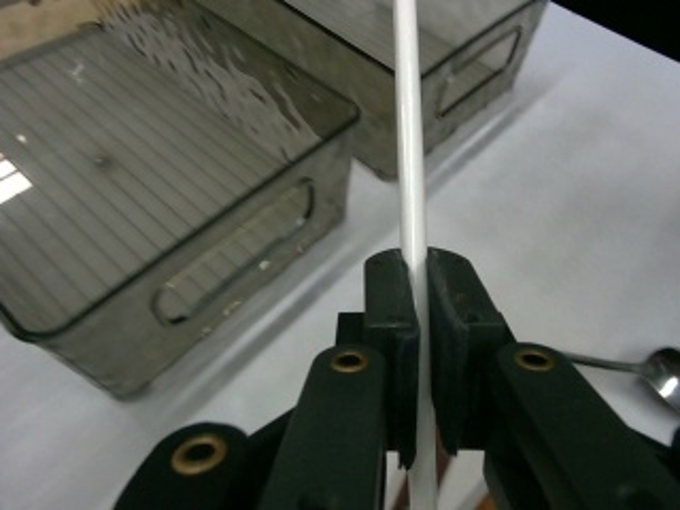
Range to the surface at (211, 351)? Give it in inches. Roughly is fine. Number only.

9

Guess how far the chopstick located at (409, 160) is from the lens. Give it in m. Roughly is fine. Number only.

0.11

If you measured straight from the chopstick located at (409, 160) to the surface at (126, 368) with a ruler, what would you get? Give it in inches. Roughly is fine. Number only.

6

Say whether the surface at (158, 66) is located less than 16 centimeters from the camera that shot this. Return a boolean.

False

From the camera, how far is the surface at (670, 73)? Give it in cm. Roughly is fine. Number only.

36

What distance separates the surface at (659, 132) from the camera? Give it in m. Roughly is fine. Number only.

0.32

